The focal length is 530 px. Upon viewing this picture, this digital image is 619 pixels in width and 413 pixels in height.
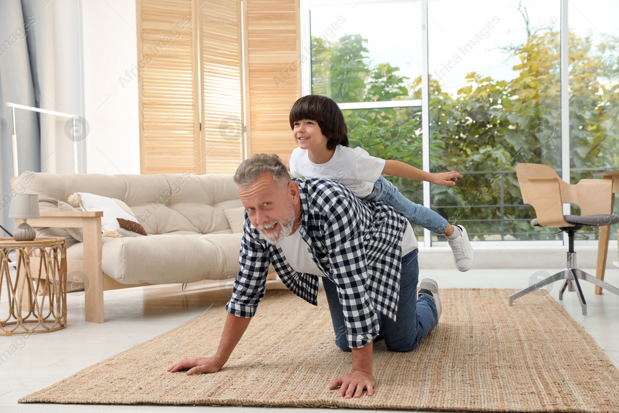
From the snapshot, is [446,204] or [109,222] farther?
[446,204]

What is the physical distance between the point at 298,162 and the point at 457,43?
11.6 ft

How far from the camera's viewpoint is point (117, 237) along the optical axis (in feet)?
9.28

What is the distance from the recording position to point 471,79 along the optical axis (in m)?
5.03

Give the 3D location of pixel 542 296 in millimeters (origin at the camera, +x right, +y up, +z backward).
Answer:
(1364, -527, -3072)

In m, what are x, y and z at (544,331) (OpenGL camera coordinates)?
(0.99, -0.53, -2.21)

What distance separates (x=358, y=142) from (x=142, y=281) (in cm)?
310

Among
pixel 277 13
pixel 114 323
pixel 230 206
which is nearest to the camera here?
pixel 114 323

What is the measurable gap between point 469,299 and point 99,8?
14.2 ft

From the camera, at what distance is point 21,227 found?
7.97 feet

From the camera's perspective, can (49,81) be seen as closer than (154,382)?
No

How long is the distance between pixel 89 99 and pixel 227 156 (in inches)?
61.0

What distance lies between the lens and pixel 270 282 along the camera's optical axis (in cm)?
399

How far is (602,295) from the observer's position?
10.3ft

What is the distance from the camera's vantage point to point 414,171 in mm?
2053

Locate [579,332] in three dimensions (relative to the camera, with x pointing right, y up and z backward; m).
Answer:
(1.12, -0.52, -2.18)

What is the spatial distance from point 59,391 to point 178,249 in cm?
125

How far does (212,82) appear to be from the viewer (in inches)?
183

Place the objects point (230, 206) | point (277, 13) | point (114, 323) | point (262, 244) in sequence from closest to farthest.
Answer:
point (262, 244), point (114, 323), point (230, 206), point (277, 13)

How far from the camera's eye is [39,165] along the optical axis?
193 inches

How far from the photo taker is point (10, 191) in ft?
15.0

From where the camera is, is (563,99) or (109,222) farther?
(563,99)

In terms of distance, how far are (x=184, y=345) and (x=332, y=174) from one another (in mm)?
903
